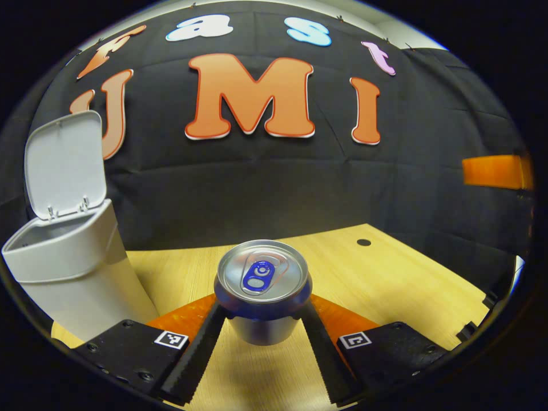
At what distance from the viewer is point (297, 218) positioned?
0.623 m

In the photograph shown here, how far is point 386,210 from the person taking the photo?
701 mm

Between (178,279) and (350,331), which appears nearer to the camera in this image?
(350,331)

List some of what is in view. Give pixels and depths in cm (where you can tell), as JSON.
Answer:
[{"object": "pop can", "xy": [262, 288], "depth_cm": 9.2}, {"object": "wooden desktop", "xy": [409, 285]}, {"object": "white bin", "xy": [73, 269]}]

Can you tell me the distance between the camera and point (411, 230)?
30.48 inches

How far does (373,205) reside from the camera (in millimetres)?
677

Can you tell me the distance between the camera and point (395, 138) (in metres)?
0.586

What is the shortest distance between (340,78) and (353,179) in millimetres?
414

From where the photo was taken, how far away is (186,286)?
418 mm

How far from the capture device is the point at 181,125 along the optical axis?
40.9 centimetres

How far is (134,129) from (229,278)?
0.548 metres

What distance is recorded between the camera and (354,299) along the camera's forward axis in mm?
362

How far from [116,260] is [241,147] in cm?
42.7

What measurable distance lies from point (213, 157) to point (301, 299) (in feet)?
1.535

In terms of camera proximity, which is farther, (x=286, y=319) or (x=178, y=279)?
(x=178, y=279)

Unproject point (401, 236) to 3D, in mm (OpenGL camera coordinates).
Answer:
(668, -175, -774)

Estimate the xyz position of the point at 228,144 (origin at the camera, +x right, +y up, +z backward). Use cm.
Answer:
(-12.2, 19.2, -46.5)

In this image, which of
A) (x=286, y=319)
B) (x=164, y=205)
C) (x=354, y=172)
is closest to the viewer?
(x=286, y=319)
